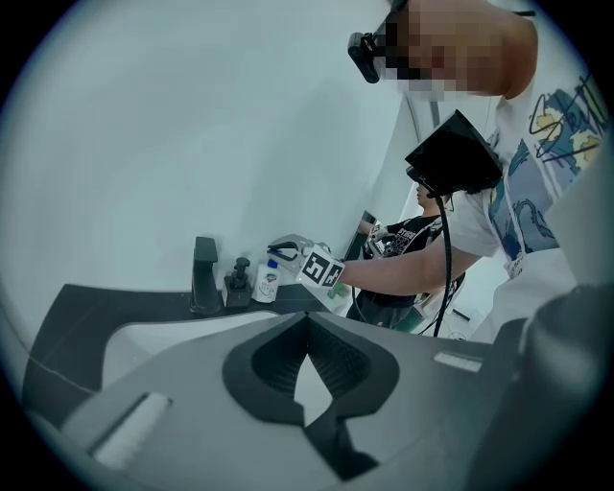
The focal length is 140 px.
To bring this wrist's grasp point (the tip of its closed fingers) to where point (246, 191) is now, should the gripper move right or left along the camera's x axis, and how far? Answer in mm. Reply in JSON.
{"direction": "left", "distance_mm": 164}

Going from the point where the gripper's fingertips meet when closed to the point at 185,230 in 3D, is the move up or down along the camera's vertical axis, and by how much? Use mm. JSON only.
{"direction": "up", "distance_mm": 84}

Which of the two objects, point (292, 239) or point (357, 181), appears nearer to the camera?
point (292, 239)

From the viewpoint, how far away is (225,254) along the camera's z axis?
1.202 feet

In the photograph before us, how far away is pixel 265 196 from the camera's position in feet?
1.231

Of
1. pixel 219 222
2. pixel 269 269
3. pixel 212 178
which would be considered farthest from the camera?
pixel 269 269

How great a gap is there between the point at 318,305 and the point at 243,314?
27.8 centimetres

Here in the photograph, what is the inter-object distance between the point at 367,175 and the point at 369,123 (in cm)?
23.9

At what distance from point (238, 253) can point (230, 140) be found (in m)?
0.291

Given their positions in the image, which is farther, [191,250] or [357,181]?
[357,181]

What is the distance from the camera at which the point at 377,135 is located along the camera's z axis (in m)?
0.560

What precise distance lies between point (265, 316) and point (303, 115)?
1.946 feet

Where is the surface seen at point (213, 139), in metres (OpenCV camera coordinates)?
(-0.203, -0.225, 0.238)

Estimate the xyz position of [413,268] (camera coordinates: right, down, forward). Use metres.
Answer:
(0.248, 0.059, 0.293)

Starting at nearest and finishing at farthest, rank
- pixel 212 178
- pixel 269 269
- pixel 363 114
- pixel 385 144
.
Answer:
pixel 212 178 < pixel 269 269 < pixel 363 114 < pixel 385 144

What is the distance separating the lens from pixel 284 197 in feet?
1.354

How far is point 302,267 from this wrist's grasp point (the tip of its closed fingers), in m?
0.197

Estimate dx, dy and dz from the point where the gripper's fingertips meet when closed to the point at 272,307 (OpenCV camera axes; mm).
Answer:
(-118, 147, 319)

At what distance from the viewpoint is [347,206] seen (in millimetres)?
625

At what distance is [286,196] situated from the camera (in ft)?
1.363

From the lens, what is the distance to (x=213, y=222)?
0.314 meters

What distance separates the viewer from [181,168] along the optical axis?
22.3 cm

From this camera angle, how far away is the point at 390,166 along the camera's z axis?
118.2 centimetres

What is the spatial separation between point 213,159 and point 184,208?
0.411ft

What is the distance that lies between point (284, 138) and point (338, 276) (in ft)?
1.238

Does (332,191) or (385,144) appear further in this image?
(385,144)

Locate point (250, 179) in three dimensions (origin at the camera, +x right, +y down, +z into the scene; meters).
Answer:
(-0.142, -0.161, 0.331)
